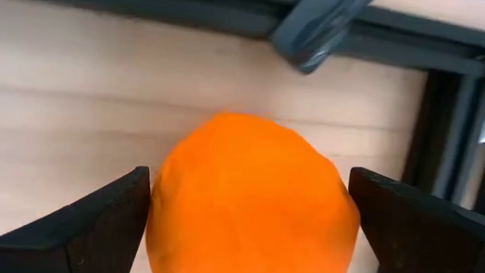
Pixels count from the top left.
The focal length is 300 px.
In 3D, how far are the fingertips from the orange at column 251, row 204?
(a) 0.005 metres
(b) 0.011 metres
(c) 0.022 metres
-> (c) 0.022 metres
